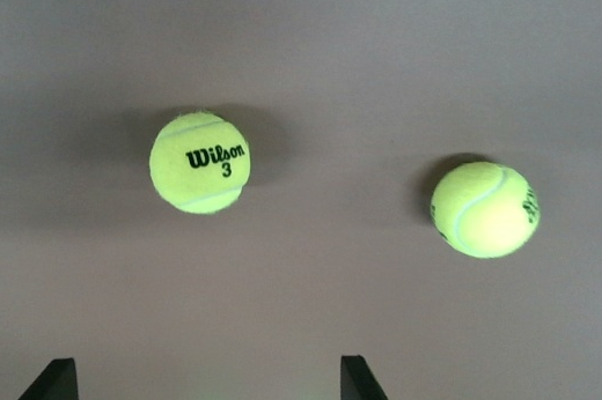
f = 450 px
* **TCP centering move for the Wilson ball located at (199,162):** Left 12 millimetres and up 70 millimetres
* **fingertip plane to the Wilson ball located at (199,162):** 122 millimetres
